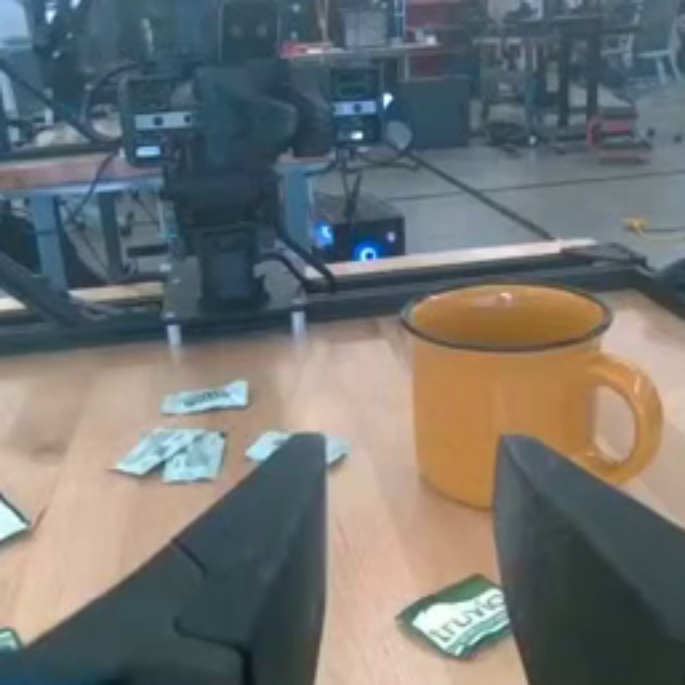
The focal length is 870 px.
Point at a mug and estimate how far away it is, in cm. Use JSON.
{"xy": [518, 366], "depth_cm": 42.0}
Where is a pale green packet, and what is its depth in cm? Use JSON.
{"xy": [457, 617], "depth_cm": 37.3}
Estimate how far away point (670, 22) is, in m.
4.83
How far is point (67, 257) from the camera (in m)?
1.85
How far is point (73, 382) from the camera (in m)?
0.68
